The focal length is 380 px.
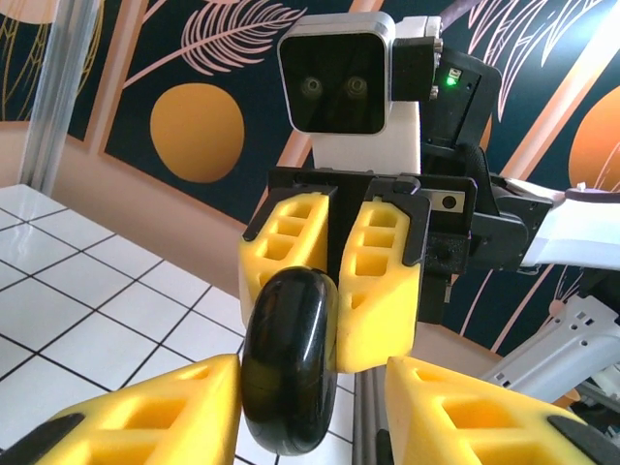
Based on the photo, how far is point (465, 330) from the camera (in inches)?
29.23

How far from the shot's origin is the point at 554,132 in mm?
633

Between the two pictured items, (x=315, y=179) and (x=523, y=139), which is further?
(x=523, y=139)

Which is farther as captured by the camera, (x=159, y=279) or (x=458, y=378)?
(x=159, y=279)

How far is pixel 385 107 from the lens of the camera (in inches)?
6.09

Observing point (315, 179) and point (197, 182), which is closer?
point (315, 179)

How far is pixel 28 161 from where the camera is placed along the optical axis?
71.2cm

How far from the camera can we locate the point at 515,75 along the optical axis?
61.3 cm

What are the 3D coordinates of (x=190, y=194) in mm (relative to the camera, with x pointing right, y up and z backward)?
(-224, 77, -729)

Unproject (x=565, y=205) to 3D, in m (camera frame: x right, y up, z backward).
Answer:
(0.196, 0.022, -0.289)

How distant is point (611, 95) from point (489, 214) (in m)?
0.558

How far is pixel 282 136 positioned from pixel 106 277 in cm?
37.0

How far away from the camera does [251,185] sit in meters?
0.712

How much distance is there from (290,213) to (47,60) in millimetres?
719

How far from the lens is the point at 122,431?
0.059 metres

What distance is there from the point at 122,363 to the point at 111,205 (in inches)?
15.40

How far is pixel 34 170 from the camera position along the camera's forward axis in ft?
2.368
